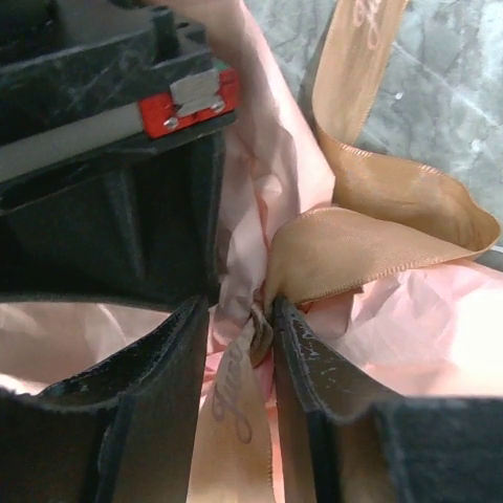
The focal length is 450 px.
**Is the tan ribbon @ (356, 250) left or right of the gripper, and by how much in metres?**
0.035 right

